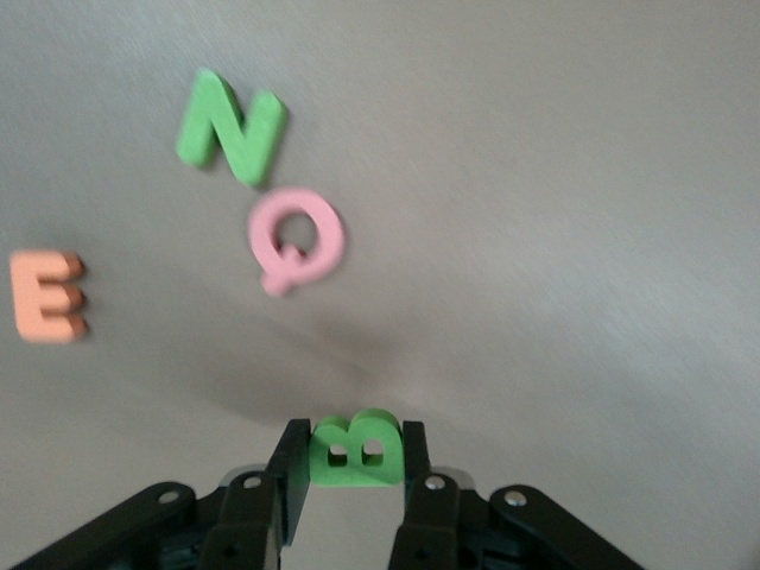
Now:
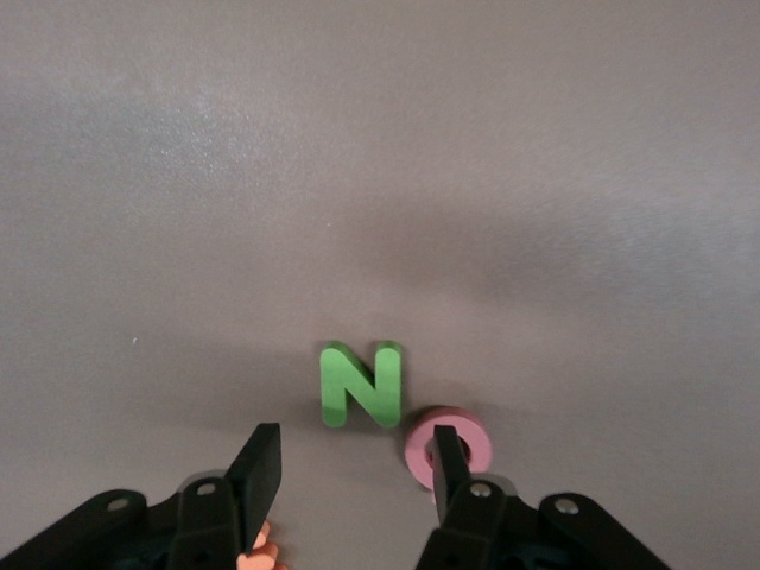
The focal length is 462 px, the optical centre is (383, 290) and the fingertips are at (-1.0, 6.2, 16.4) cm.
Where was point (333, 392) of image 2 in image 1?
[196, 117]
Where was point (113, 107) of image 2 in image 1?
out of view
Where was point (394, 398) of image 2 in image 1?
[259, 154]
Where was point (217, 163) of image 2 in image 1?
out of view
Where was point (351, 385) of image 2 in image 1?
[218, 119]
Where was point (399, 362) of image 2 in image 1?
[278, 120]
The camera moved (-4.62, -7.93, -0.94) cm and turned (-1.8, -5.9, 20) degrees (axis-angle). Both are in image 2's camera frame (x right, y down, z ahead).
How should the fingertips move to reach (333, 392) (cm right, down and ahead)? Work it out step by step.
In image 1: (196, 117)
Lens distortion: small
With the camera's turn undone = (196, 117) rotated by (1.8, 5.9, -20) degrees = (199, 172)
Parallax in y = 172 - 392 = -220 px
Pixels from centre = 172 - 290 = -118 px
Depth = (focal length * move down - pixels from centre * move ahead) / parallax = (462 * (-7.93) - (-118) * (-0.94)) / (-220) = (-3663.66 - 110.92) / (-220) = -3774.58 / (-220) = 17.2 cm
Right of the camera = (x - centre x) * depth / focal length = (333 - 383) * 17.2 / 462 = -1.9 cm
Down from the camera = (y - centre y) * depth / focal length = (392 - 290) * 17.2 / 462 = 3.8 cm
Offset = (right, down, depth) - fingertips = (-1.9, 3.8, 17.2) - (-1.0, 6.2, 16.4) = (-0.9, -2.4, 0.8) cm
Would the fingertips close on that exact spot? no
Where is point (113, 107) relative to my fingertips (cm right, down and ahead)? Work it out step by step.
In image 1: out of view, so can't triangulate
Estimated depth ≈ 16.1 cm
Right of the camera = (x - centre x) * depth / focal length = (113 - 383) * 16.1 / 462 = -9.4 cm
Down from the camera = (y - centre y) * depth / focal length = (107 - 290) * 16.1 / 462 = -6.4 cm
Offset = (right, down, depth) - fingertips = (-9.4, -6.4, 16.1) - (-1.0, 6.2, 16.4) = (-8.4, -12.6, -0.3) cm
Would the fingertips close on that exact spot? no
